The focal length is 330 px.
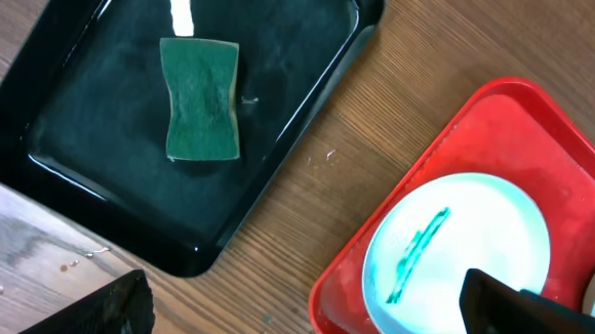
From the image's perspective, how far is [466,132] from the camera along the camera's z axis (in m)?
0.300

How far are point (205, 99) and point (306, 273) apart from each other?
179 mm

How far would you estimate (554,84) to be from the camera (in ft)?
0.995

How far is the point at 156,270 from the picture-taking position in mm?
300

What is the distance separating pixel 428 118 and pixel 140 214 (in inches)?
10.46

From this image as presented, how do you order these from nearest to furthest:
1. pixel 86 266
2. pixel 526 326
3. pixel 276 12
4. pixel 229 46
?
pixel 526 326, pixel 229 46, pixel 276 12, pixel 86 266

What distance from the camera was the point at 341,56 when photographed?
0.277m

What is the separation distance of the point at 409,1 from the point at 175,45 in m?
0.194

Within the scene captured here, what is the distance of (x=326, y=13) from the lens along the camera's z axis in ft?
0.890

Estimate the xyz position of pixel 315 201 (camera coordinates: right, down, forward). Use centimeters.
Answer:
(1.6, 3.1, 30.1)

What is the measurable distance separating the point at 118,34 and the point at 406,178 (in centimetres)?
26.4

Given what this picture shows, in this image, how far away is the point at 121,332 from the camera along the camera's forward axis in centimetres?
8.3

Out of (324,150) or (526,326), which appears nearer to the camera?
(526,326)

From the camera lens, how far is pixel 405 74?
0.289 metres

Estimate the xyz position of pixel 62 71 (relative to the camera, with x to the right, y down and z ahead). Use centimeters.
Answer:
(-18.1, -7.4, 25.9)

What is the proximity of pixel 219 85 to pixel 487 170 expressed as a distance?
25.3cm

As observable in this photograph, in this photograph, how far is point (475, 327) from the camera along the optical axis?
3.39 inches

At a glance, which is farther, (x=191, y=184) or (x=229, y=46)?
(x=191, y=184)

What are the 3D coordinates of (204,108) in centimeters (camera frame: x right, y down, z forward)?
(-6.9, -4.4, 25.0)

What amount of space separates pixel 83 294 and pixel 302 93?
26.2 cm

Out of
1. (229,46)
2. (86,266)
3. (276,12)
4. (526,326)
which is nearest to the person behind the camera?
(526,326)

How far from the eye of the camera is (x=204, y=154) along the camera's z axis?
0.834ft
